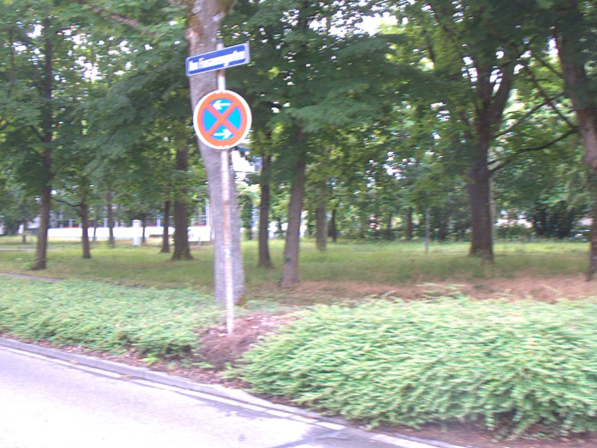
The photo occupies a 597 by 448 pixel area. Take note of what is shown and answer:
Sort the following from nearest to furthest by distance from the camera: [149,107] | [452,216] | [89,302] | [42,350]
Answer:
[42,350] < [89,302] < [149,107] < [452,216]

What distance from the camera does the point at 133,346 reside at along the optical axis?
29.3ft

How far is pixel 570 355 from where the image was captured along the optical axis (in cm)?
565

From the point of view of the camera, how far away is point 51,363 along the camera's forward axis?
9497mm

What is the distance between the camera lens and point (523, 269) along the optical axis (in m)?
17.9

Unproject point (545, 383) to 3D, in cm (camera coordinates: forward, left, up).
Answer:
(544, -177, -109)

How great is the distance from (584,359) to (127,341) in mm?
5462

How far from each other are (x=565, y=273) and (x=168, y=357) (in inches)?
443

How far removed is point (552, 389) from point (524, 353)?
1.04ft

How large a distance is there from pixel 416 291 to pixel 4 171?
16111mm

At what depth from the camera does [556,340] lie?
5805 mm

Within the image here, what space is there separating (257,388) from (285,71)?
8.29 m

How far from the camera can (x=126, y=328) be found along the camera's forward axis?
9401mm

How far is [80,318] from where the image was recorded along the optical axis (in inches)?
387

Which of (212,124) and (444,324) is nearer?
(444,324)

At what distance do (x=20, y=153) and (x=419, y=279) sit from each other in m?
15.0

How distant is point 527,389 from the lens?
5.49 metres

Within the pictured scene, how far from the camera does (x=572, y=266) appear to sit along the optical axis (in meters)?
18.6

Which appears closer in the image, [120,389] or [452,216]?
[120,389]

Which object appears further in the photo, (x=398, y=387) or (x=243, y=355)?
(x=243, y=355)

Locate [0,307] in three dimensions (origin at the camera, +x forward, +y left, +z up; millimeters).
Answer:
(11289, 4588, -1228)

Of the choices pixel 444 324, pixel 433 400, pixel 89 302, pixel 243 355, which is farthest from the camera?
pixel 89 302

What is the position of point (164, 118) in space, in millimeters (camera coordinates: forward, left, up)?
(15971, 2879, 2167)
